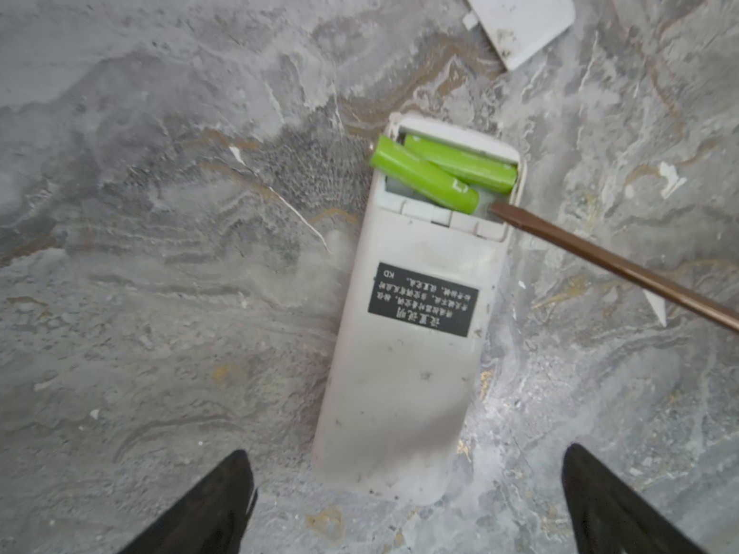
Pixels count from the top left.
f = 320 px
- Which is nearer to bumping into the bottom border of the picture: the remote control or the batteries?
= the remote control
- If fog creeps into the image from the bottom edge, which of the batteries or the remote control is swallowed first?
= the remote control
